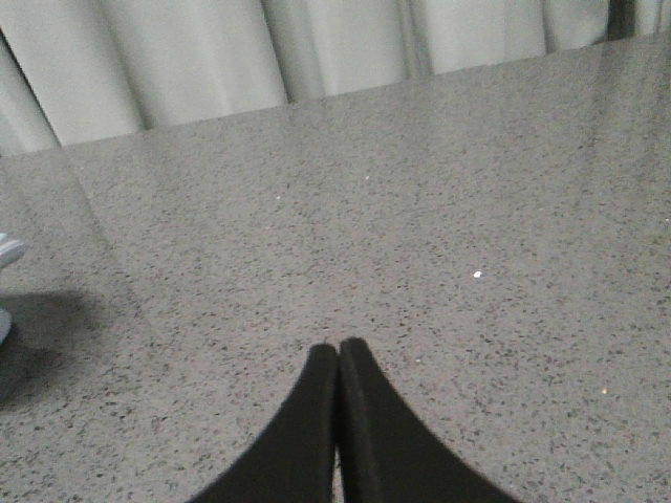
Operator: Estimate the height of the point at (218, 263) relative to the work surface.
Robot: Around 0.0 cm.
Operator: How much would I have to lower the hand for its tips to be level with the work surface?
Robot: Around 10.7 cm.
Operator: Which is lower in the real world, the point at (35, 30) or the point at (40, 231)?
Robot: The point at (40, 231).
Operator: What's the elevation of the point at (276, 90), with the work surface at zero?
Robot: Around 1.7 cm.
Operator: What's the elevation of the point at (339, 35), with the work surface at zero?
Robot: Around 6.2 cm.
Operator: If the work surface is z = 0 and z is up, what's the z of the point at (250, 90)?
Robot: Around 2.3 cm.
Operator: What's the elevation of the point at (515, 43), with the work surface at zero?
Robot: Around 1.9 cm.
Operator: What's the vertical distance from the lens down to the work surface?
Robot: Around 20.0 cm.
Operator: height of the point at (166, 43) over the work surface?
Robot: Around 8.4 cm.
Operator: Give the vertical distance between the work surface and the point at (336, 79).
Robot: Around 1.6 cm.
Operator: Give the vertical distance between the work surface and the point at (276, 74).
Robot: Around 3.3 cm.
